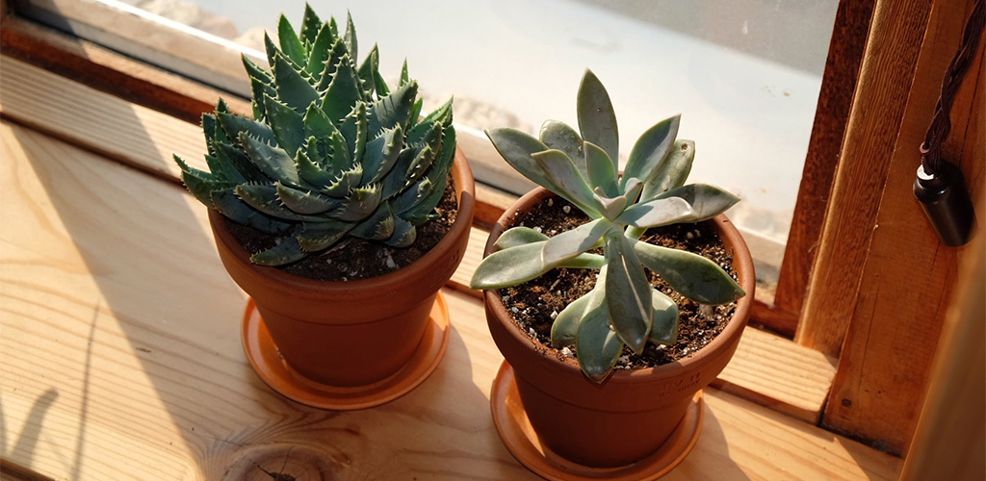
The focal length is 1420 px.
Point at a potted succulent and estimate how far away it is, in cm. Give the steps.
Position in the image: (613, 298)
Endpoints: (596, 77), (599, 473)
Span in the image = sqrt((599 - 596)^2 + (473 - 77)^2) = 396 px
Real span ≈ 15.6 cm
Depth = focal length * real span / span in the image = 1420 * 15.6 / 396 = 55.9 cm
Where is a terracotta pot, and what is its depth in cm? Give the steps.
Position in the image: (623, 394)
Endpoints: (521, 396), (738, 343)
Span in the image = sqrt((738 - 521)^2 + (396 - 343)^2) = 223 px
Real span ≈ 8.9 cm
Depth = focal length * real span / span in the image = 1420 * 8.9 / 223 = 56.7 cm
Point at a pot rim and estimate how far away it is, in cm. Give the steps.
Position in the image: (653, 371)
Endpoints: (483, 291), (747, 316)
Span in the image = sqrt((747 - 483)^2 + (316 - 291)^2) = 265 px
Real span ≈ 10.6 cm
Depth = focal length * real span / span in the image = 1420 * 10.6 / 265 = 56.8 cm
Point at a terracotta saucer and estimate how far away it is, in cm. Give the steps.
Position in the image: (335, 394)
Endpoints: (254, 368), (438, 363)
Span in the image = sqrt((438 - 254)^2 + (368 - 363)^2) = 184 px
Real span ≈ 8.4 cm
Depth = focal length * real span / span in the image = 1420 * 8.4 / 184 = 64.8 cm
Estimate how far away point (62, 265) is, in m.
0.69
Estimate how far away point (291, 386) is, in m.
0.64
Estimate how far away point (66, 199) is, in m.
0.72
